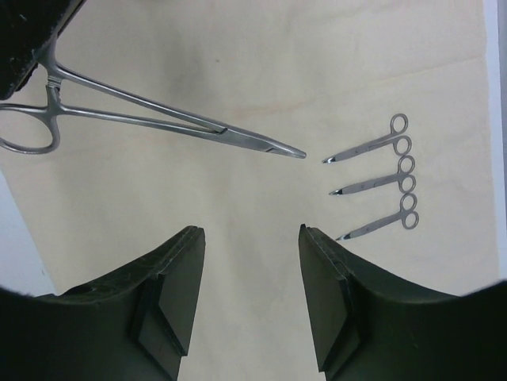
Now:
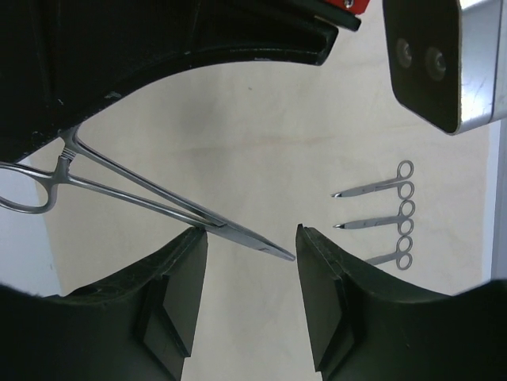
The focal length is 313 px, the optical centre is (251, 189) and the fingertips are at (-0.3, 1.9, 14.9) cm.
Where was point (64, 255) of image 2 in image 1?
[53, 257]
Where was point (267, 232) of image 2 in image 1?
[260, 210]
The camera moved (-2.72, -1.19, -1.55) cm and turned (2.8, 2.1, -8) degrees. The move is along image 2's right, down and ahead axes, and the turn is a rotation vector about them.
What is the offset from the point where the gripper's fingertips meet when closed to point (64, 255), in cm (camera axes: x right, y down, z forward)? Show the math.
Same point in image 1: (53, 257)
Lens distortion: small
Without the rotation = (53, 257) rotated by (-2.8, -2.1, 8) degrees = (26, 245)
Shift in x = 26 - 64 = -38 px
Pixels from centre = 26 - 251 = -225 px
Depth = (focal length * move right - pixels from centre * move ahead) / shift = (313 * (-2.72) - (-225) * (-1.55)) / (-38) = (-851.36 - 348.75) / (-38) = -1200.11 / (-38) = 31.6 cm
Right of the camera: about -19.2 cm
Down from the camera: about 6.8 cm
Offset = (right, down, depth) - fingertips = (-19.2, 6.8, 31.6) - (-0.3, 1.9, 14.9) = (-18.9, 4.9, 16.7) cm
Would closing now pinch that exact spot? no
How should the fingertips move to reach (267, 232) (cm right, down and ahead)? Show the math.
Same point in image 1: (260, 210)
Lens distortion: small
Without the rotation = (260, 210) rotated by (-2.8, -2.1, 8) degrees = (244, 226)
Shift in x = 244 - 267 = -23 px
Pixels from centre = 244 - 251 = -7 px
Depth = (focal length * move right - pixels from centre * move ahead) / shift = (313 * (-2.72) - (-7) * (-1.55)) / (-23) = (-851.36 - 10.85) / (-23) = -862.21 / (-23) = 37.5 cm
Right of the camera = (x - centre x) * depth / focal length = (267 - 251) * 37.5 / 313 = 1.9 cm
Down from the camera = (y - centre y) * depth / focal length = (232 - 189) * 37.5 / 313 = 5.2 cm
Offset = (right, down, depth) - fingertips = (1.9, 5.2, 37.5) - (-0.3, 1.9, 14.9) = (2.2, 3.3, 22.6) cm
Would closing now pinch that exact spot? no
